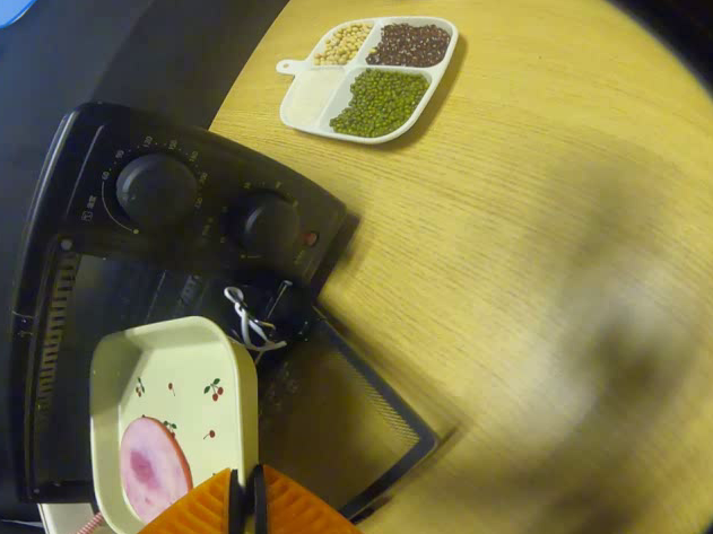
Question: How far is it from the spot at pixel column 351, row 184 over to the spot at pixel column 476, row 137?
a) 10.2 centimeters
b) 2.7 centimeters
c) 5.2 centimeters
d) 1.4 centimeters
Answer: a

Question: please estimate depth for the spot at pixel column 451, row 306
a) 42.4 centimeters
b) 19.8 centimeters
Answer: b

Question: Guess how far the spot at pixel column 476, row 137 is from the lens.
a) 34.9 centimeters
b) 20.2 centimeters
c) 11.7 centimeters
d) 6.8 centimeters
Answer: b

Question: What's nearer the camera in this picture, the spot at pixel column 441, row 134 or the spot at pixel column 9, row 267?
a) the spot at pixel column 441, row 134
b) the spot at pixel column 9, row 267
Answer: a

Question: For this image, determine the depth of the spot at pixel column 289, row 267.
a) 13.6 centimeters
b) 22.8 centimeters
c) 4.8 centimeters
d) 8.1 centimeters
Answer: b

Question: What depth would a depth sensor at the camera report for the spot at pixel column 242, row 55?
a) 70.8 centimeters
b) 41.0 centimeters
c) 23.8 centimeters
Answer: b

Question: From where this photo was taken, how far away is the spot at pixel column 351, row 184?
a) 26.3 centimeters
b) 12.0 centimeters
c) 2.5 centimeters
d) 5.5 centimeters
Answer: a

